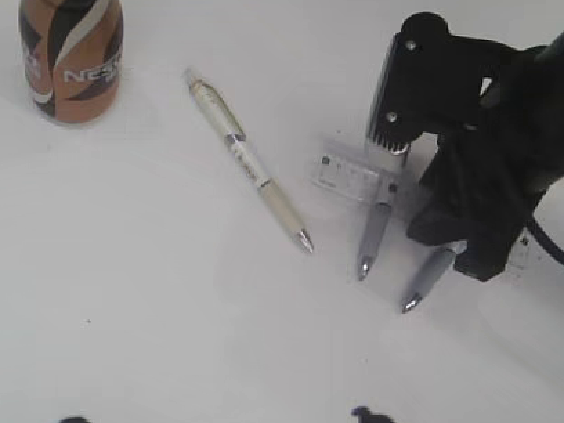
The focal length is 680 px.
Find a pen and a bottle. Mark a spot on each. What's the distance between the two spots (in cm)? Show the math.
Pen: pixel (208, 100), depth ~ 45.6 cm
Bottle: pixel (69, 14), depth ~ 34.1 cm
Gap in the image plane ~ 6.9 cm
Depth gap = 45.6 - 34.1 = 11.5 cm
Straight-line distance = sqrt(gap in the image plane**2 + depth gap**2) = sqrt(6.9**2 + 11.5**2) = 13.4 cm
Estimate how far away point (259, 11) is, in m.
0.487
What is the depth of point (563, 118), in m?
0.301
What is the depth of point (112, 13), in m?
0.358
